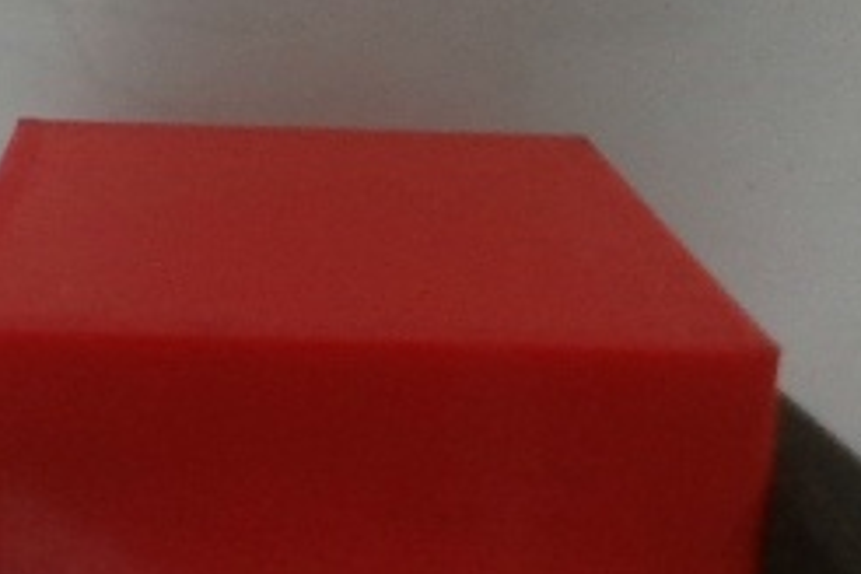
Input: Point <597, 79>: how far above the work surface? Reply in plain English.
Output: Its height is 0.000m.
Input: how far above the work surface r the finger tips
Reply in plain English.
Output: I'd estimate 0.041m.
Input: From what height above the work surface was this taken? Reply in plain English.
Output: The camera is at 0.150m.
